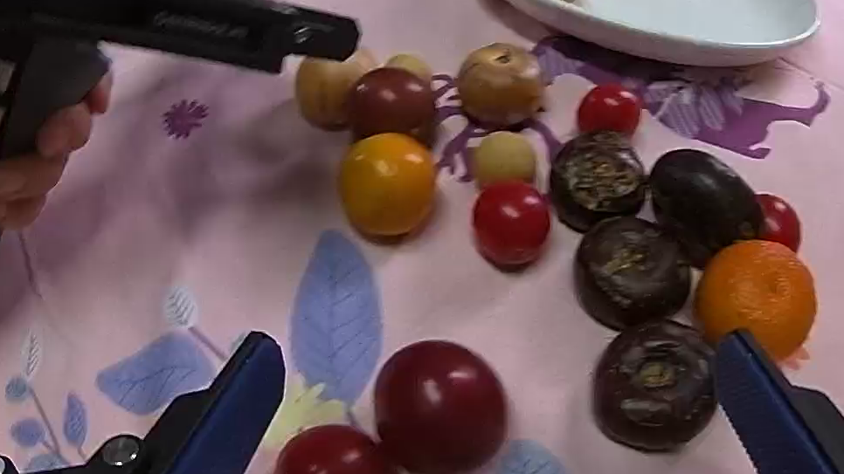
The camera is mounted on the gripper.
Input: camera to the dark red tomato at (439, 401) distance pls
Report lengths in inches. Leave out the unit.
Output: 5.1
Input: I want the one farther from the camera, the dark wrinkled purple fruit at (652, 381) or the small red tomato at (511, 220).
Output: small red tomato
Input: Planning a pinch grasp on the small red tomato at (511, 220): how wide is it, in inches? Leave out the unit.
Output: 1.1
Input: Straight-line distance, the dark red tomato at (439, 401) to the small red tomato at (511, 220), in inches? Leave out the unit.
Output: 3.0
